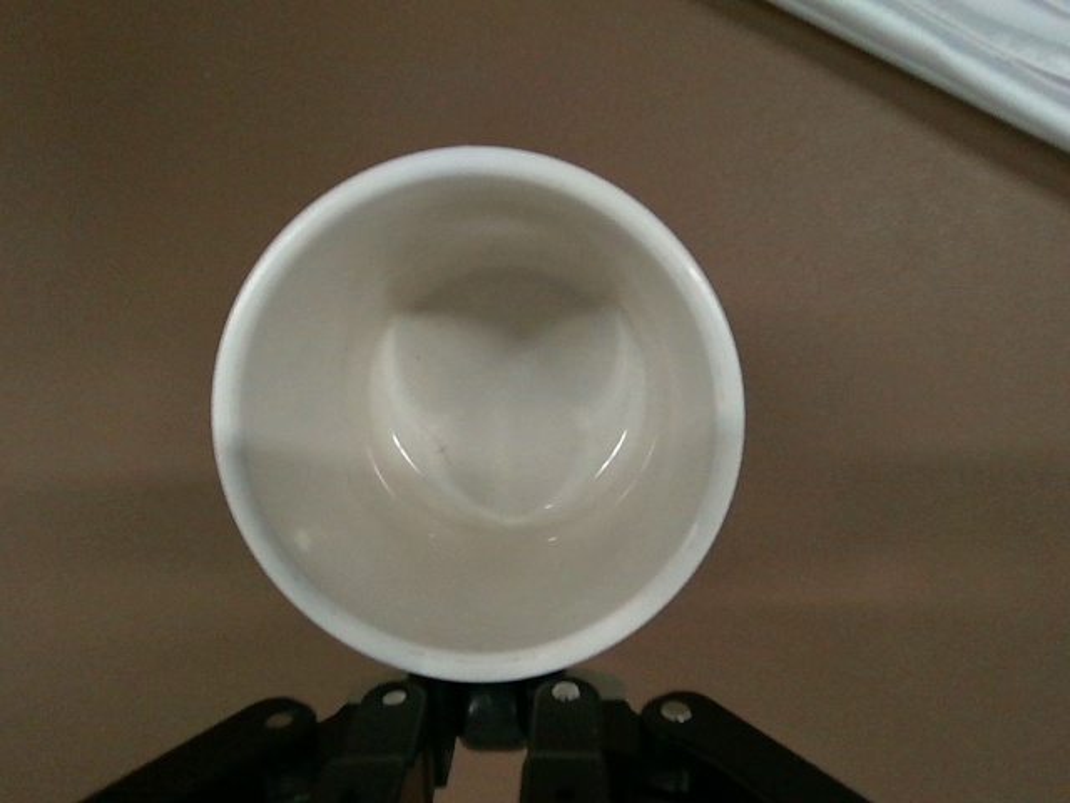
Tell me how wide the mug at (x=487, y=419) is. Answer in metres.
0.101 metres.
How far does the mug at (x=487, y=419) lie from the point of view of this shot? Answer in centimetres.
18.2 centimetres.
